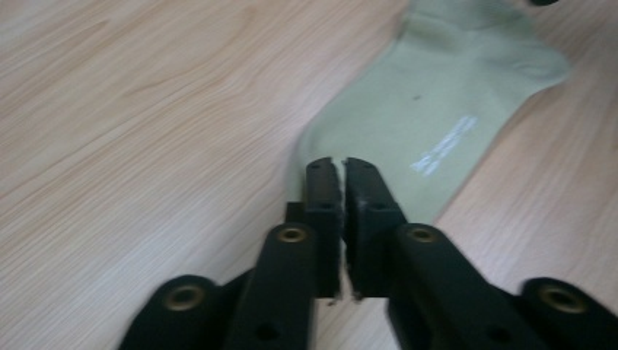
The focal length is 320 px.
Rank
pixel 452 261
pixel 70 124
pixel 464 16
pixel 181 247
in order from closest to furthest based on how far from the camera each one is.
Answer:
1. pixel 452 261
2. pixel 181 247
3. pixel 70 124
4. pixel 464 16

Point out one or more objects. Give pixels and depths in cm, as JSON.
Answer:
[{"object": "sock", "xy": [437, 94], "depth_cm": 18.0}]

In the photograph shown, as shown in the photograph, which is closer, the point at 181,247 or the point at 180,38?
the point at 181,247

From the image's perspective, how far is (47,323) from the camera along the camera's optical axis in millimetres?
140

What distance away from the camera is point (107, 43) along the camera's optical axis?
0.20m

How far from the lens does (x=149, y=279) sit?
0.15 m

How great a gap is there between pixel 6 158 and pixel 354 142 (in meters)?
0.19

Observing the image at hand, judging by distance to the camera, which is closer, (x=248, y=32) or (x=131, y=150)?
(x=131, y=150)

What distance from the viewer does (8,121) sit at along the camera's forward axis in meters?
0.18

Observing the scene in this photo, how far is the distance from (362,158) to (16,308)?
17.6cm

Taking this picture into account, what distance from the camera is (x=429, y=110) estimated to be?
177 millimetres

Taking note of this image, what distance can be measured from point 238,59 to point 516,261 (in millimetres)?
189

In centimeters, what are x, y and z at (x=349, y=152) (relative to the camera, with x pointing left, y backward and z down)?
(-2.1, -16.8, -1.2)

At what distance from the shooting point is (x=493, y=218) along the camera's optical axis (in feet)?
0.53

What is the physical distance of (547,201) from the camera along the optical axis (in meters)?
0.16

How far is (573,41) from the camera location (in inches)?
8.12

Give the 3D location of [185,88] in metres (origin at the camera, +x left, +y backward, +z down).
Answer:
(0.073, -0.187, -0.052)

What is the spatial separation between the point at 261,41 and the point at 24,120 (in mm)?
144
